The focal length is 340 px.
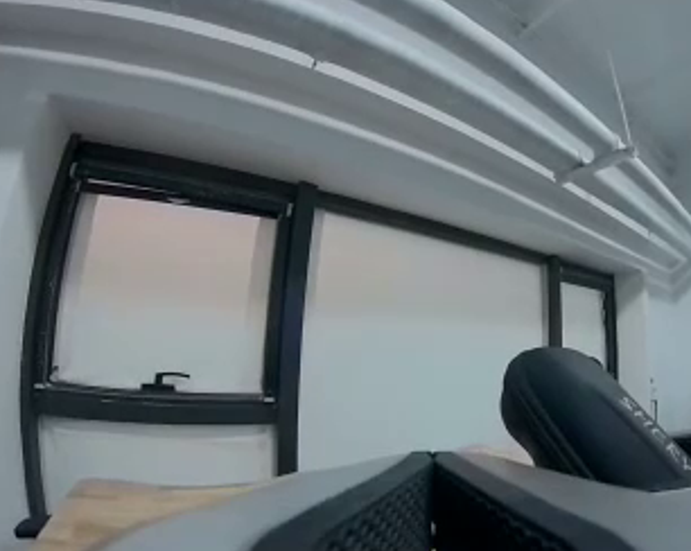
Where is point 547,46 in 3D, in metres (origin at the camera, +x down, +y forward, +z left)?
(-1.656, 1.854, -1.319)

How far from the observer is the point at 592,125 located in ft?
3.450

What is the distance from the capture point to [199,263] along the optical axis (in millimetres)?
1317

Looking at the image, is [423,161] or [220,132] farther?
[423,161]

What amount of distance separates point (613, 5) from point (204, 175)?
2564 millimetres

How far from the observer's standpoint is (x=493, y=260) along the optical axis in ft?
6.170

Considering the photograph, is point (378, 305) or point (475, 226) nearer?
point (378, 305)

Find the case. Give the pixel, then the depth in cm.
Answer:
(590, 416), 11.5 cm

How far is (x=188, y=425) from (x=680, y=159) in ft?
15.476

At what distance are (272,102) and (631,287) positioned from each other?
289.0 centimetres

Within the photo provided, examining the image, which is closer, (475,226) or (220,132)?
(220,132)

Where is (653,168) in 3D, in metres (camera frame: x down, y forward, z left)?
(-1.112, 2.369, -2.910)

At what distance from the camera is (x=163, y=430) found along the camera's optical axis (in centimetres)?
115.6

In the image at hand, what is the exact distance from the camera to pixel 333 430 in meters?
1.360

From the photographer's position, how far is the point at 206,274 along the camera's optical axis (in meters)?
1.321

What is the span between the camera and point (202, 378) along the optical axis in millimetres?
1259

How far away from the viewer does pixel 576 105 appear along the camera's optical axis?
1.003 m

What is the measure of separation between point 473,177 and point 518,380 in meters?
1.520
